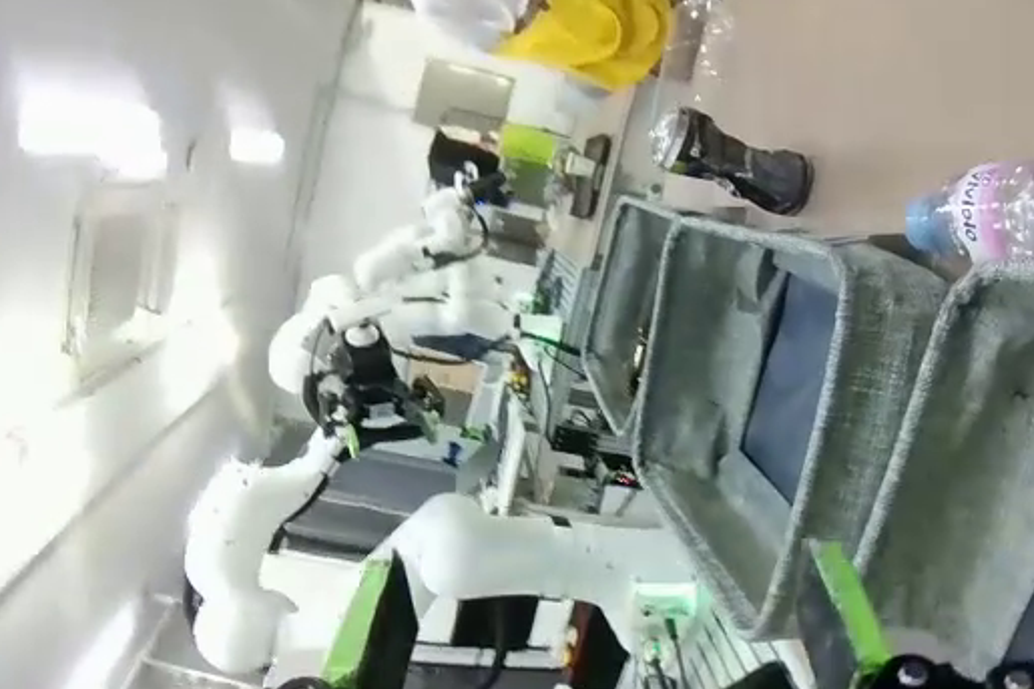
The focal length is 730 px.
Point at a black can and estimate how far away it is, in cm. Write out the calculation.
Pixel: (733, 161)
Opposite edges: (653, 129), (810, 192)
Span in pixels = √((810 − 653)² + (192 − 129)²) = 169 px
Actual span ≈ 14.3 cm
Distance from the camera = focal length × actual span / span in pixels = 730 × 14.3 / 169 = 61.8 cm
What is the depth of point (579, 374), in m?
2.408
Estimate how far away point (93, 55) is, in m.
2.149
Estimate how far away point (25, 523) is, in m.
2.242
